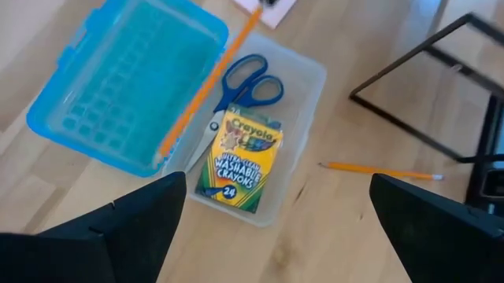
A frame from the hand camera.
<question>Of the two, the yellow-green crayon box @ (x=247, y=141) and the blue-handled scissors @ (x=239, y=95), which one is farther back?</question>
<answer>The blue-handled scissors</answer>
